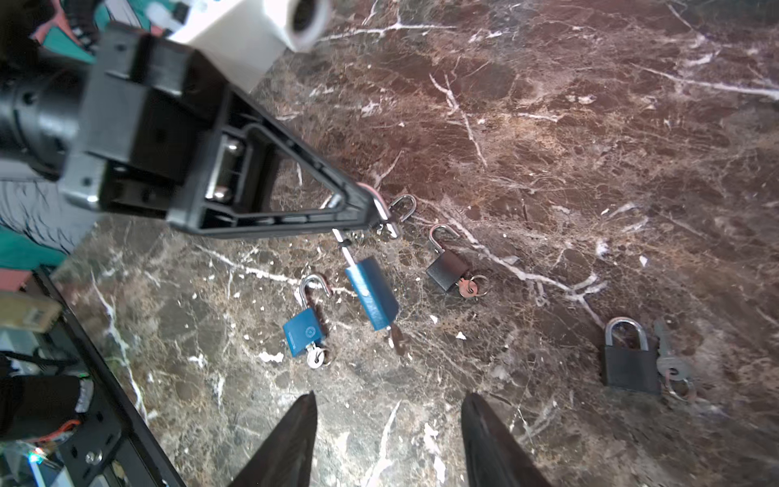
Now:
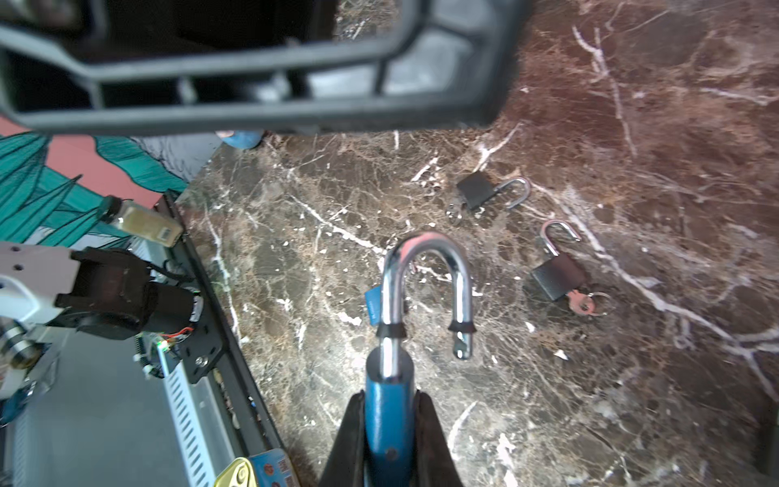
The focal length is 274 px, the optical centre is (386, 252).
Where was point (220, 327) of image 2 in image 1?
[118, 409]
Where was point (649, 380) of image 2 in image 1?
[525, 338]
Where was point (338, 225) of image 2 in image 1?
[250, 265]
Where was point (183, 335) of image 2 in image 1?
[66, 432]
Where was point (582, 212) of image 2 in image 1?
[457, 214]
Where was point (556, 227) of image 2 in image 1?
[440, 230]
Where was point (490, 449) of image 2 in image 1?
[418, 442]
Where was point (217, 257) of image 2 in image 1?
[110, 329]
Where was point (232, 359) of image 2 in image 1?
[137, 442]
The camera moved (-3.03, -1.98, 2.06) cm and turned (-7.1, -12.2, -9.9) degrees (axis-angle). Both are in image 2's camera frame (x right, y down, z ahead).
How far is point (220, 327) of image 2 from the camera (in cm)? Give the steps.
Match in image 1: (118, 409)
Lens distortion: small, but non-square pixels can throw off triangulation
Depth ~ 38.3 cm
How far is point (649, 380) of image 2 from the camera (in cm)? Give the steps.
Match in image 1: (525, 338)
Lens distortion: small, but non-square pixels can throw off triangulation
Depth ~ 19.3 cm
